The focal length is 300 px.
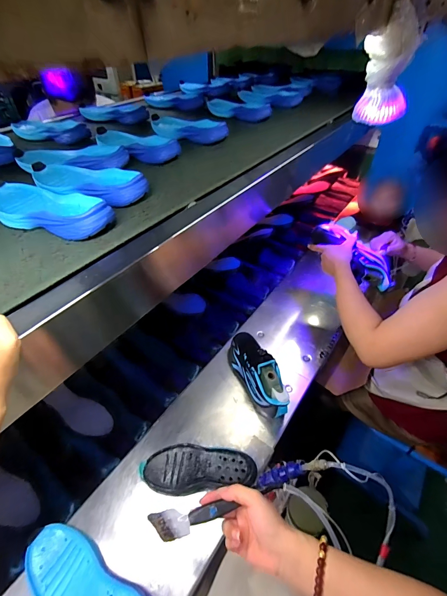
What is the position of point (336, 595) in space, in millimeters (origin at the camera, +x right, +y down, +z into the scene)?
(117, 308, 312)

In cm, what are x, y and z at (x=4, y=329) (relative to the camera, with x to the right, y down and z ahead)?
(-21.4, 3.0, 29.5)

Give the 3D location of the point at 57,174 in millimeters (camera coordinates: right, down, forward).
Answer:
(-313, -232, 568)

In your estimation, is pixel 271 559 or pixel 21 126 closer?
pixel 271 559

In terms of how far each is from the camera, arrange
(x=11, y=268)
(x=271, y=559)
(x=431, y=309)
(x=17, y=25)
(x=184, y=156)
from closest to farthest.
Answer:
(x=17, y=25) < (x=271, y=559) < (x=11, y=268) < (x=431, y=309) < (x=184, y=156)

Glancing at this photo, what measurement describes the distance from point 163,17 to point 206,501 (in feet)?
1.61

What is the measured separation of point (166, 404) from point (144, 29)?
26.53 inches

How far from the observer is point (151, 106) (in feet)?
3.30

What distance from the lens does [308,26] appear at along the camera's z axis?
12.09 inches

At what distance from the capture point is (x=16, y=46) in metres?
0.14

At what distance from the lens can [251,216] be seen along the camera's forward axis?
83.6 cm

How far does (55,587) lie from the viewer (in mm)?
445

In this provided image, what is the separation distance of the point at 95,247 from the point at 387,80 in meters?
0.58

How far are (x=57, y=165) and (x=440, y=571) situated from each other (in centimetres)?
151.9

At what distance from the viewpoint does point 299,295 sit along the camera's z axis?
936 mm

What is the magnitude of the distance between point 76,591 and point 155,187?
2.174ft

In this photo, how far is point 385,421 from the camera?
79.5 cm

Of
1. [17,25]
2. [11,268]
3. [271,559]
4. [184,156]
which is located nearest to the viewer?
[17,25]

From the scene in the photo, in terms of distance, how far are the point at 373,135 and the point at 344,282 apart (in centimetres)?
85.7

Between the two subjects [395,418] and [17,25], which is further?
[395,418]

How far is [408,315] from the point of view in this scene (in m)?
0.52

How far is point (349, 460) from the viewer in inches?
42.54

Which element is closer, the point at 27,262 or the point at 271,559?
the point at 271,559
